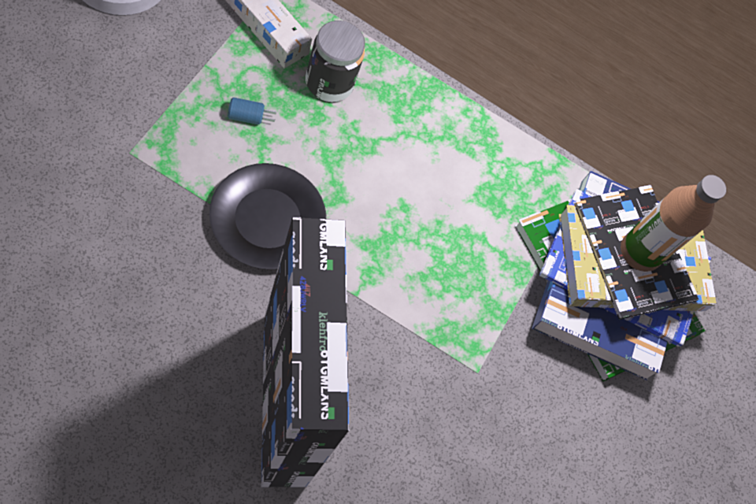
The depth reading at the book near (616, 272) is 1.25 m.
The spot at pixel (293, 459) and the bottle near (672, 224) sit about 0.53 m from each other.
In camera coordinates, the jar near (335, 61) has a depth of 1.30 m.
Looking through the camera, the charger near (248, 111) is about 1.33 m away.
